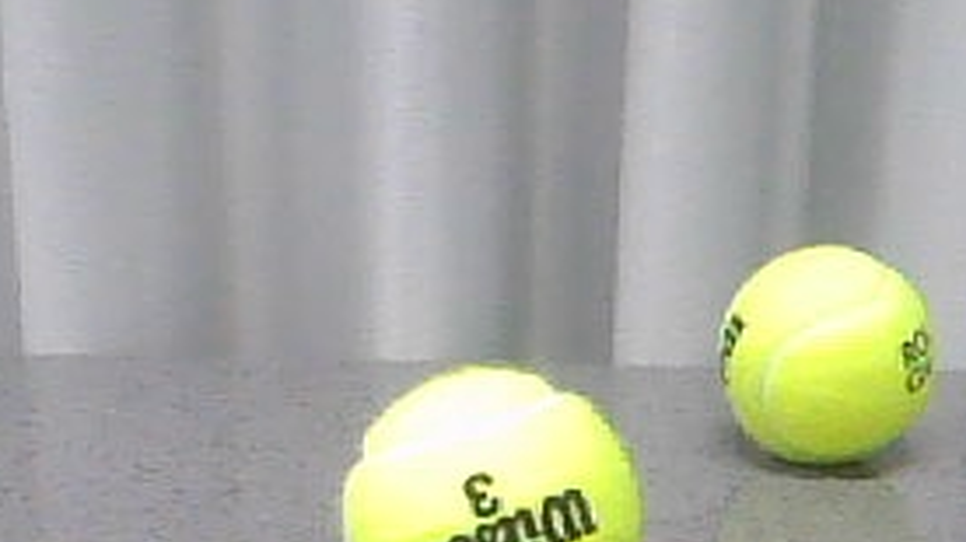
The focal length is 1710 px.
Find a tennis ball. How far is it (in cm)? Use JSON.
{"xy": [491, 508], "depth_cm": 36.5}
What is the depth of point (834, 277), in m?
0.525
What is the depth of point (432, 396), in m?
0.385
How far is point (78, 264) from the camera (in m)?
0.660
